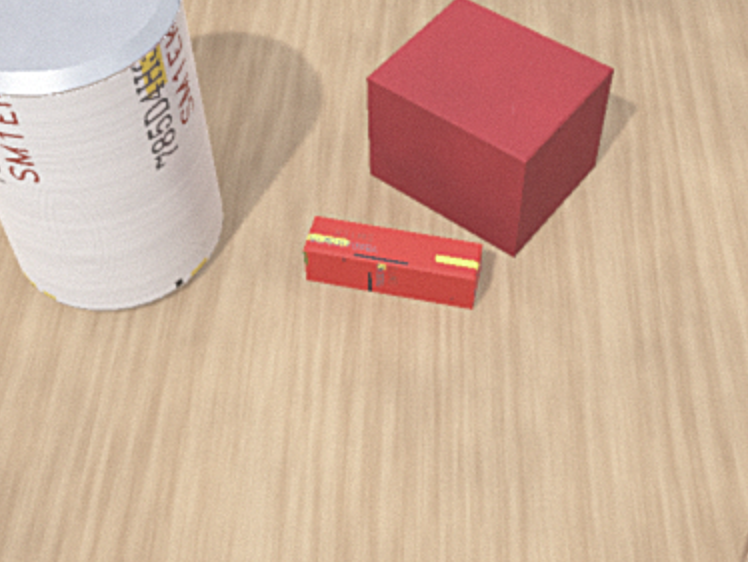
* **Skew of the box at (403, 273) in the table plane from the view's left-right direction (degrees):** 13 degrees
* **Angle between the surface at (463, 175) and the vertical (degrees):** 0 degrees
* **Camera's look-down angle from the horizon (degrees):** 54 degrees
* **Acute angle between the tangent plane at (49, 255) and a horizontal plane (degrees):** 90 degrees
